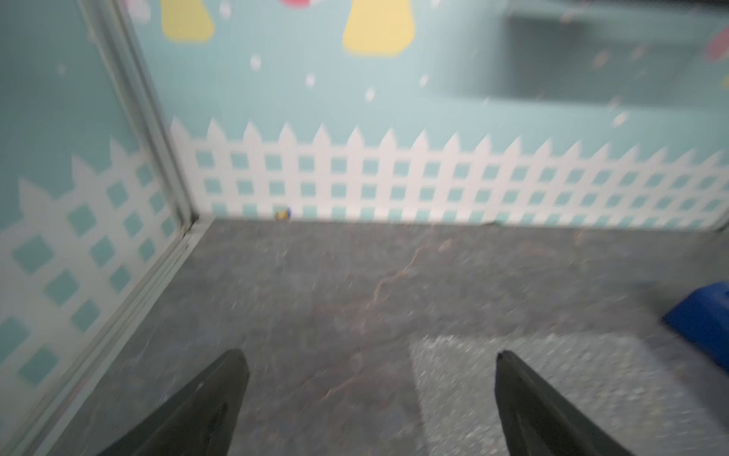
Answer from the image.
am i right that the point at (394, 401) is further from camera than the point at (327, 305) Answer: No
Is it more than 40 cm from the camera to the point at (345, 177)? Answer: Yes
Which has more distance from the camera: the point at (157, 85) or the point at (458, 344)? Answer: The point at (157, 85)
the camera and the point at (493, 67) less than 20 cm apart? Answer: No
